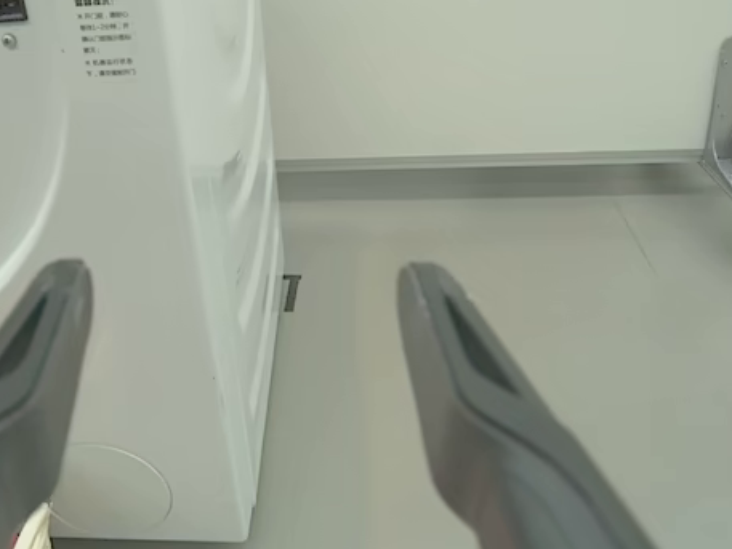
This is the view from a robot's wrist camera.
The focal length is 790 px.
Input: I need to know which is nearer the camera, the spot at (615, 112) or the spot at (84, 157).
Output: Of the spot at (615, 112) and the spot at (84, 157), the one in front from the camera's view is the spot at (84, 157).
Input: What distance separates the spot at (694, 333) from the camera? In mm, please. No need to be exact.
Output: In this image, the depth of the spot at (694, 333) is roughly 945 mm.
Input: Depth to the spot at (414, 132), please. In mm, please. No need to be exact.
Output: The z-distance from the camera to the spot at (414, 132) is 1141 mm.
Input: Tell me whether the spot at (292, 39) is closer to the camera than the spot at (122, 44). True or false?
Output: False
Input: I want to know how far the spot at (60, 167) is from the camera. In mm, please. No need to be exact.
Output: The camera's distance to the spot at (60, 167) comes out to 456 mm.
